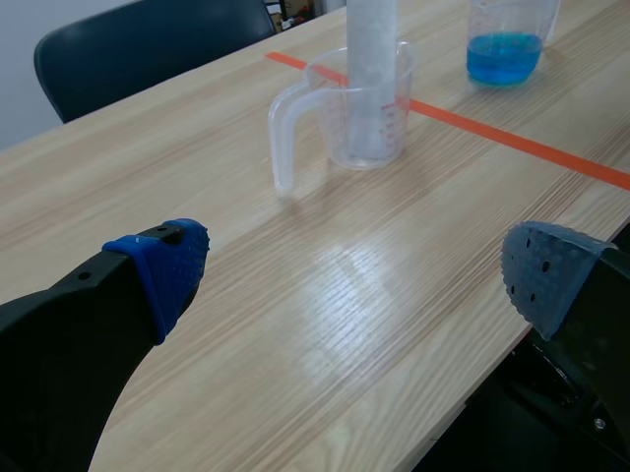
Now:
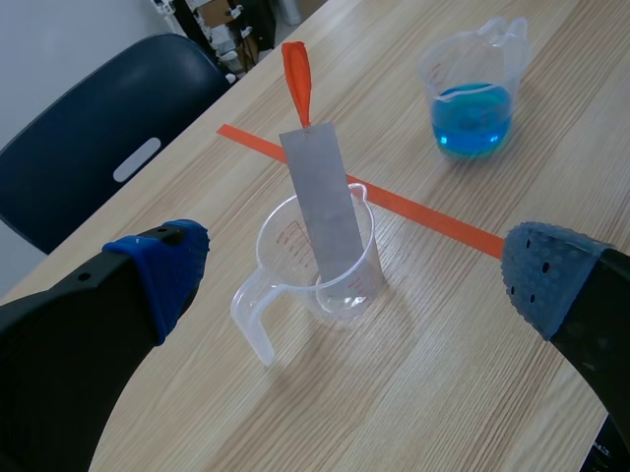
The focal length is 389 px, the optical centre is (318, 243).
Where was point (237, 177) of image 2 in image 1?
[278, 83]
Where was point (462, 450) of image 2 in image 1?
[460, 262]
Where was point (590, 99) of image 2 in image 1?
[608, 63]
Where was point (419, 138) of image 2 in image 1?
[452, 73]
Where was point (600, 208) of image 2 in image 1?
[609, 125]
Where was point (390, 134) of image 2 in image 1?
[425, 68]
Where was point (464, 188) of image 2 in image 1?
[487, 104]
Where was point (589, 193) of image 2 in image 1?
[599, 115]
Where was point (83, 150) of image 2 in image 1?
[133, 55]
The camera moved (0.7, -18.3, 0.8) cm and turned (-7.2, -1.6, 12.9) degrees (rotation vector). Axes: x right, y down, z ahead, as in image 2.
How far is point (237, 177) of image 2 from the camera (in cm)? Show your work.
In image 1: (278, 83)
Lens distortion: small
With the camera's turn undone = (278, 83) rotated by (7.2, 1.6, -12.9) degrees = (244, 36)
Parallax in y = 36 - 177 = -141 px
Pixels from centre = 36 - 243 = -207 px
Depth = (focal length * move down - pixels from centre * move ahead) / parallax = (389 * (-18.3) - (-207) * 0.8) / (-141) = (-7118.7 - (-165.6)) / (-141) = -6953.1 / (-141) = 49.3 cm
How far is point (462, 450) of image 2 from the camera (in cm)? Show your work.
In image 1: (460, 262)
Lens distortion: small
With the camera's turn undone = (460, 262) rotated by (7.2, 1.6, -12.9) degrees = (469, 179)
Parallax in y = 179 - 450 = -271 px
Pixels from centre = 179 - 243 = -64 px
Depth = (focal length * move down - pixels from centre * move ahead) / parallax = (389 * (-18.3) - (-64) * 0.8) / (-271) = (-7118.7 - (-51.2)) / (-271) = -7067.5 / (-271) = 26.1 cm
